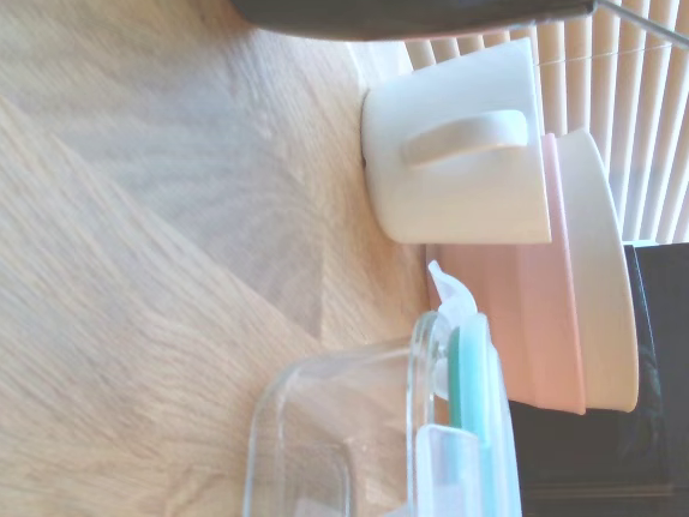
Query: What's the white cup's width (centimetres)? Leave out the unit.
Result: 8
Query: What distance is the white cup from the camera at (centimetres)? Leave out the unit.
Result: 33
